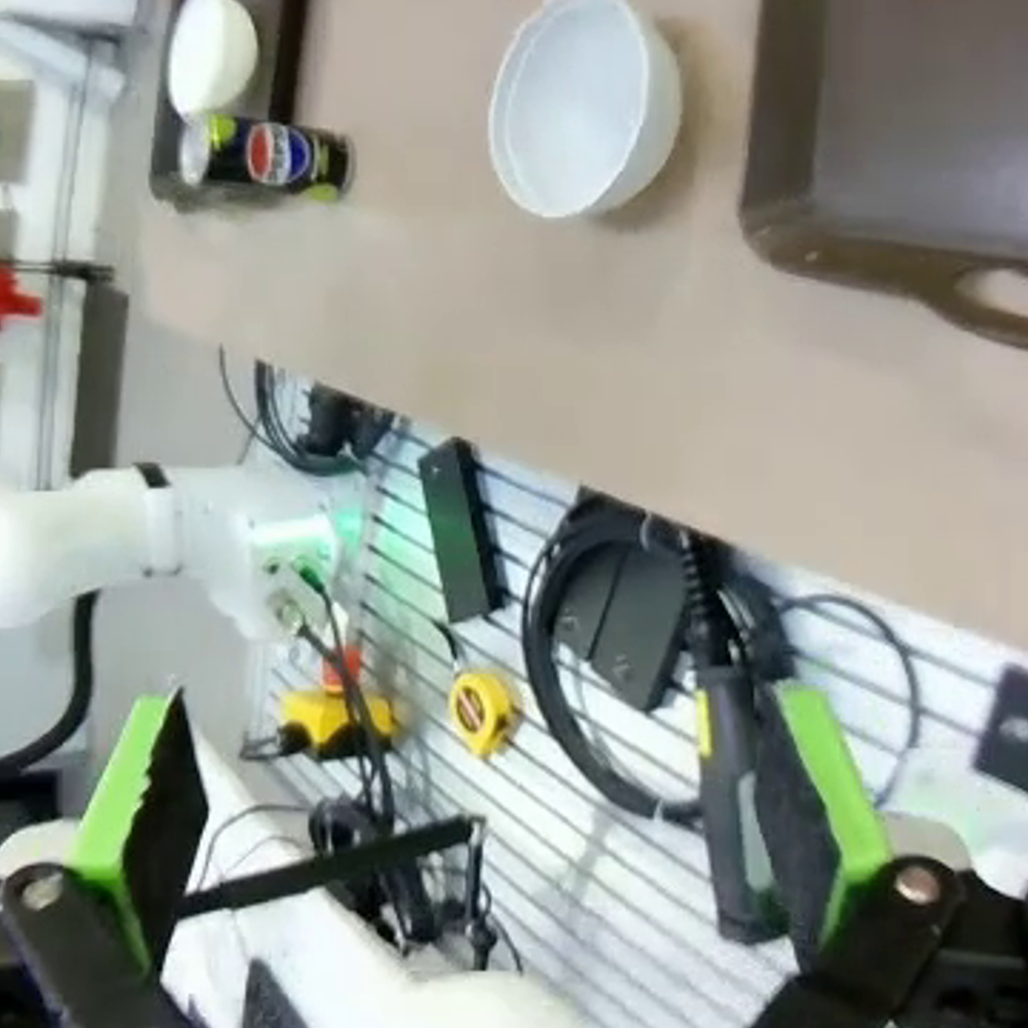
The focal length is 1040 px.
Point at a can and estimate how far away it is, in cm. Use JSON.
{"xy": [232, 155], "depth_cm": 68.1}
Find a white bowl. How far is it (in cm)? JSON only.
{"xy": [586, 87], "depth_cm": 52.1}
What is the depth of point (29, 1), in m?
3.753
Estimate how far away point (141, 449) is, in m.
3.572
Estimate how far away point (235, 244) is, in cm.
90.1
